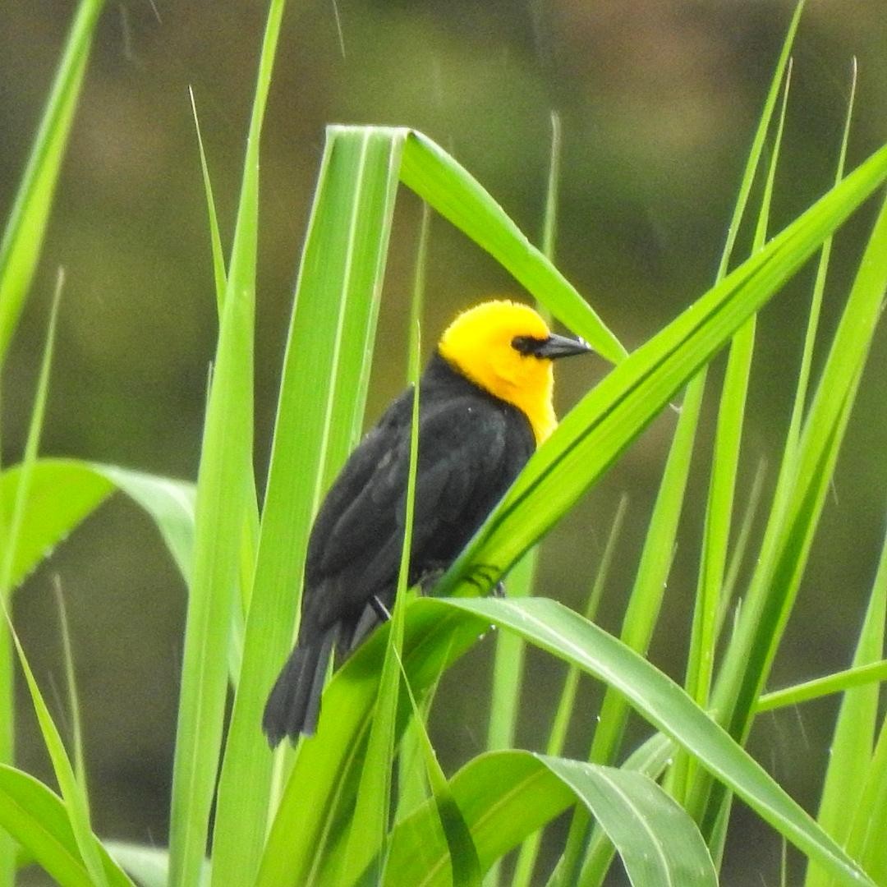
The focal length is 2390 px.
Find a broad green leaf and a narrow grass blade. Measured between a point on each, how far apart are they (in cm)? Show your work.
Broad green leaf: at (499, 237), depth ≈ 80.8 cm
Narrow grass blade: at (722, 489), depth ≈ 78.2 cm
Difference in the image plane ≈ 11.1 cm
Depth difference = 80.8 - 78.2 = 2.6 cm
Distance = √(difference in the image plane² + depth difference²) = √(11.1² + 2.6²) = 11.4 cm
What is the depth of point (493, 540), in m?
0.755
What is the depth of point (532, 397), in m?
1.194
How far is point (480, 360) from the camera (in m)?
1.197
